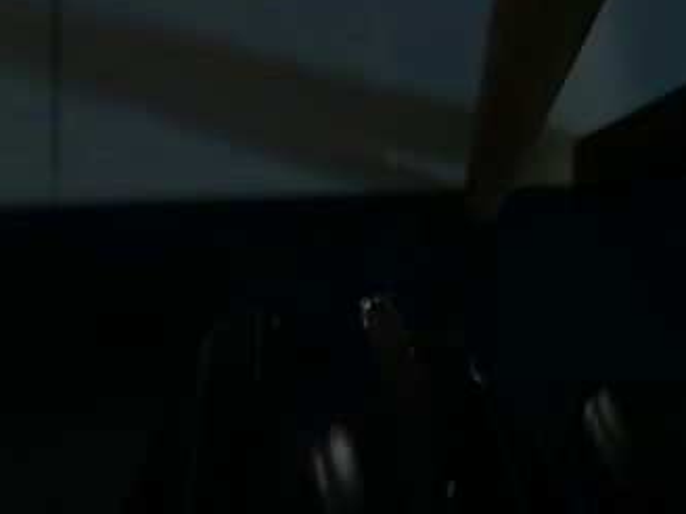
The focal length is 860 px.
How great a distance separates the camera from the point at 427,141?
70.0 centimetres

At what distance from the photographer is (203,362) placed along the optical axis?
0.140m

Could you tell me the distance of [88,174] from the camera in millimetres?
684

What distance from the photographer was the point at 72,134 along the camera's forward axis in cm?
69.0

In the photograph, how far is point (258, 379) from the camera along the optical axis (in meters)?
0.086

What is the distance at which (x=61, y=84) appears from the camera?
70.1cm

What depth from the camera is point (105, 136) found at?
690mm

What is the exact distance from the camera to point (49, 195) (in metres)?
0.679

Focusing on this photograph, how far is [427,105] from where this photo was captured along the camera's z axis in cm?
70.5
